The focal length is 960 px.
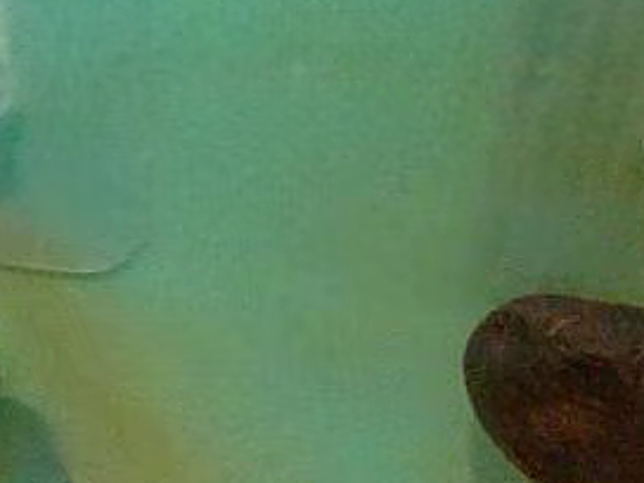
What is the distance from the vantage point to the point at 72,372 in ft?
0.410

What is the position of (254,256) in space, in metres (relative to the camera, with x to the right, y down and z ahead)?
(-0.008, 0.002, 0.115)

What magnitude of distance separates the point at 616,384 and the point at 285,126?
0.144 ft

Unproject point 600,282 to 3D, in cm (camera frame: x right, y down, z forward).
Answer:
(3.1, 0.5, 11.2)

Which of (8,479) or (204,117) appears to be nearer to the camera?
(204,117)

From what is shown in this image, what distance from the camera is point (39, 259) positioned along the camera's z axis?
0.386ft

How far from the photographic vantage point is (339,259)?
0.114m

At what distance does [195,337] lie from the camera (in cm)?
12.1

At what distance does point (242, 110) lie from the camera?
107 mm

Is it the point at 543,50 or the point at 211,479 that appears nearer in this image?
the point at 543,50

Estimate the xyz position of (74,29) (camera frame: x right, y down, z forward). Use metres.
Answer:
(-0.028, -0.024, 0.104)

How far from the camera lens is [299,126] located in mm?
108

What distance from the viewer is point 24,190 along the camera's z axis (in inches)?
4.47

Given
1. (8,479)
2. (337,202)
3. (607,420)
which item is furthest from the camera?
(8,479)

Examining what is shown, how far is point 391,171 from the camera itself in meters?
0.109

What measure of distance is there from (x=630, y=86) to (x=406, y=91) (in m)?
0.022

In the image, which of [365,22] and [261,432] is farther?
[261,432]

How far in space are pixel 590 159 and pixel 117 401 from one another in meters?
0.067

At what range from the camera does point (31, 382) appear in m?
0.127

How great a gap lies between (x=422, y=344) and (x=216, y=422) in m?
0.030

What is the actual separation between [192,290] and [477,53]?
0.044m

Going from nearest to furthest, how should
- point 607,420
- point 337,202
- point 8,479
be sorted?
point 607,420 < point 337,202 < point 8,479

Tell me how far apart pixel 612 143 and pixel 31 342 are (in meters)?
0.075
